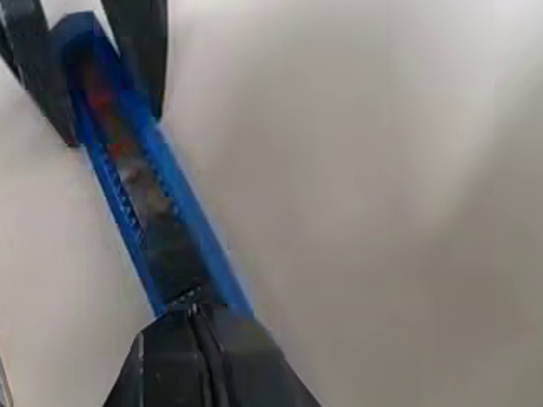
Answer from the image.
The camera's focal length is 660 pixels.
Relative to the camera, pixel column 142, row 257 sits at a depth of 11.7cm.
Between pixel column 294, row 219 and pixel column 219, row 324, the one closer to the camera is pixel column 219, row 324.
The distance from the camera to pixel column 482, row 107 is 14.6cm.
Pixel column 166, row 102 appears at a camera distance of 14.7cm.
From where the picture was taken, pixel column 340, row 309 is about 11.8cm away.
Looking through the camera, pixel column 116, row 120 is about 13.1cm away.
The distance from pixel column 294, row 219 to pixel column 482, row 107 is 4.7cm.
